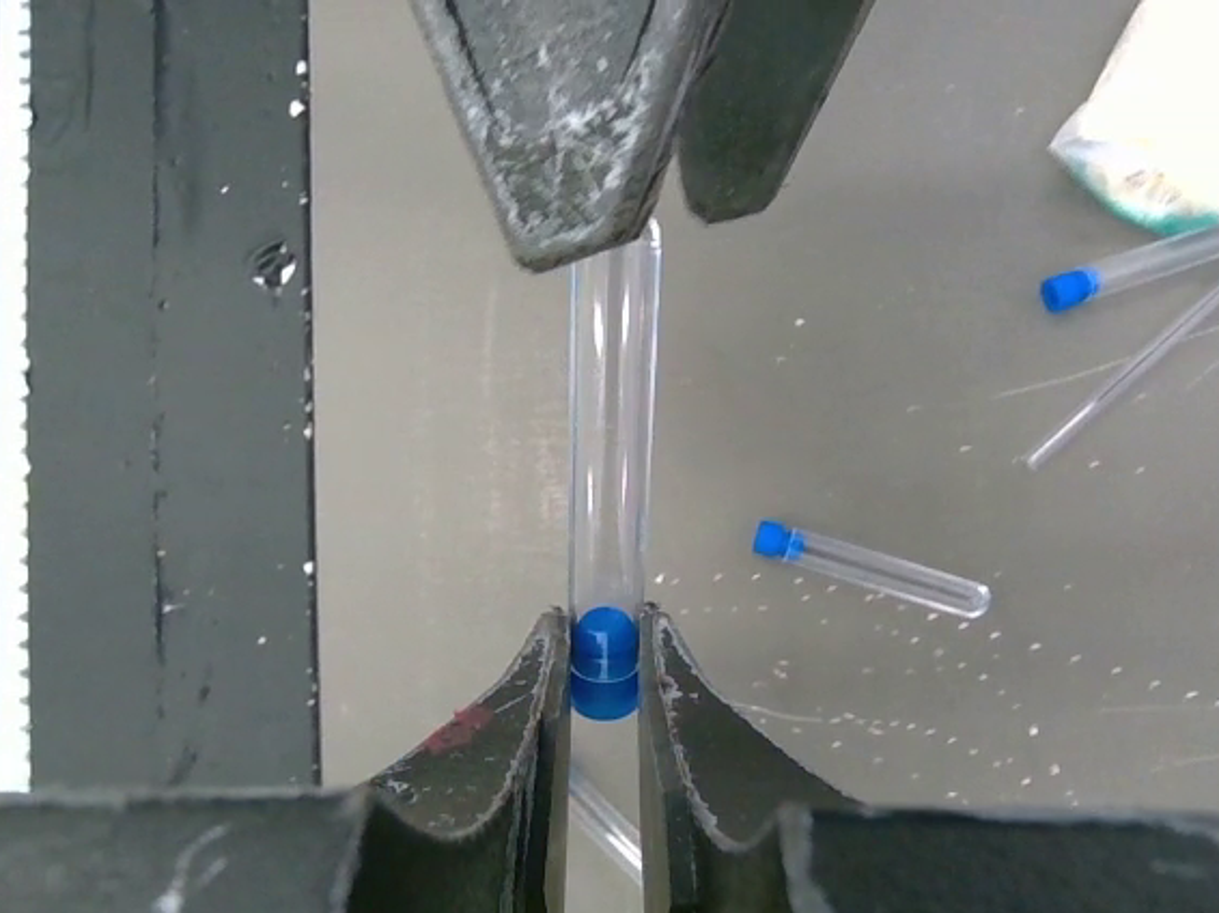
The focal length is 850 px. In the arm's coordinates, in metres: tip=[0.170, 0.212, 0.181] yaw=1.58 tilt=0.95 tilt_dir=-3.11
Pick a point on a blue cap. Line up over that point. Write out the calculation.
Blue cap: at (1069, 289)
Going straight down, the gripper lands at: (609, 638)
Gap right in the picture ≈ 0.161 m
Gap up in the picture ≈ 0.120 m
Picture right, in the arm's axes = (cos(yaw), sin(yaw)) = (cos(1.58), sin(1.58)) = (-0.009, 1.000)
Picture up, in the arm's axes = (-sin(yaw), cos(yaw)) = (-1.000, -0.009)
Move = gap right × picture right + gap up × picture up = 0.161 × (-0.009, 1.000) + 0.120 × (-1.000, -0.009) = (-0.121, 0.160) m
Target = tip + move = (0.170, 0.212) + (-0.121, 0.160) = (0.049, 0.372) m
Distance to move = √((-0.121)² + 0.160²) = 0.201 m
Lined up before moving (within 0.02 m)? 0.201 ≥ 0.02, so no
